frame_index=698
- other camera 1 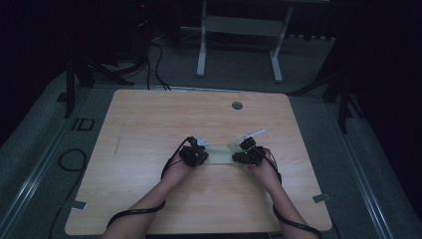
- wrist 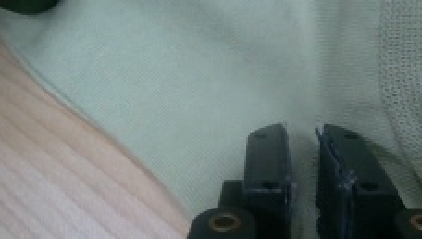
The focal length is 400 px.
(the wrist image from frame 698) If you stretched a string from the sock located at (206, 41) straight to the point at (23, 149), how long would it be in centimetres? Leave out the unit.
6.9
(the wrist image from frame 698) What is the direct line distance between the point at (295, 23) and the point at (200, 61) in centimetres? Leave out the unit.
3.2
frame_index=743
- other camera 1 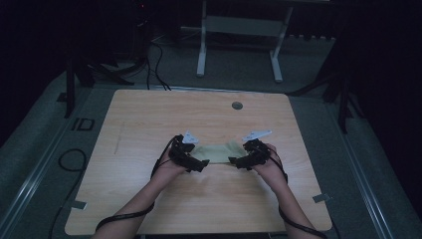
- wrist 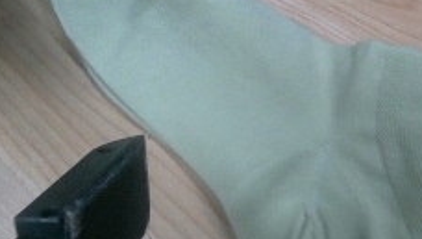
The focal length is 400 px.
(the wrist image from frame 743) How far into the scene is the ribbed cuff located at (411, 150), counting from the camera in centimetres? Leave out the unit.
12.9
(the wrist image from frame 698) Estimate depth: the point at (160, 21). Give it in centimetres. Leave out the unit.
13.9
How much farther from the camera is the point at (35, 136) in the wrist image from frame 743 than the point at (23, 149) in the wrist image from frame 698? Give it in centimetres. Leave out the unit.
3.9
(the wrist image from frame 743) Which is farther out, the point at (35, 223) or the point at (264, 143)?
point at (264, 143)
